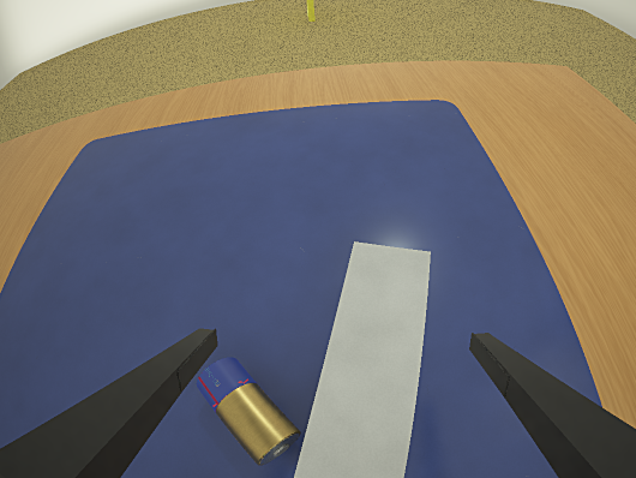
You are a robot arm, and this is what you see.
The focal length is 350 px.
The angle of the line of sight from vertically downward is 39°.
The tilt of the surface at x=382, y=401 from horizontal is 0°.
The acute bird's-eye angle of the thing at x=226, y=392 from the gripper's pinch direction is 45°.
